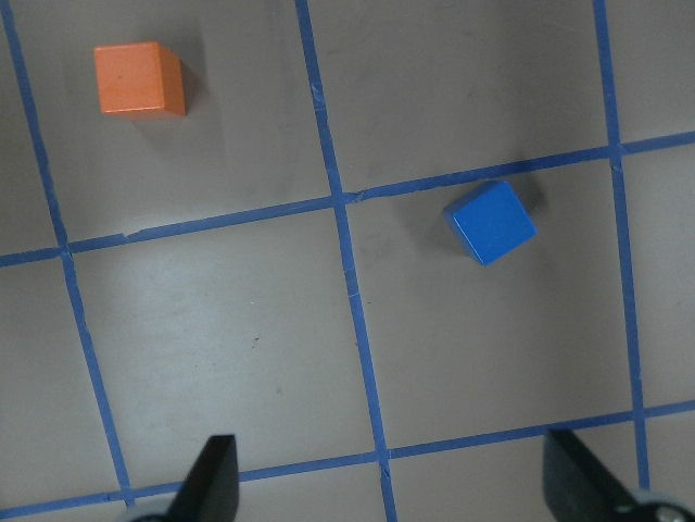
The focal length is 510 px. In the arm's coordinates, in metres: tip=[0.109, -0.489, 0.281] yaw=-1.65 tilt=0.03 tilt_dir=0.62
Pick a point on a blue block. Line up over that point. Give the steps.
Blue block: at (491, 222)
Where the gripper would land: (370, 297)
Offset right in the picture ~ 0.092 m
Offset up in the picture ~ 0.064 m
Picture right, in the arm's axes = (cos(yaw), sin(yaw)) = (cos(-1.65), sin(-1.65)) = (-0.079, -0.997)
Picture up, in the arm's axes = (-sin(yaw), cos(yaw)) = (0.997, -0.079)
Move = offset right * picture right + offset up * picture up = 0.092 * (-0.079, -0.997) + 0.064 * (0.997, -0.079) = (0.057, -0.097) m
New position = tip + move = (0.109, -0.489) + (0.057, -0.097) = (0.166, -0.586) m
Distance to move = sqrt(0.057**2 + (-0.097)**2) = 0.113 m
Lined up to begin with (within 0.02 m)? 0.113 >= 0.02, so no
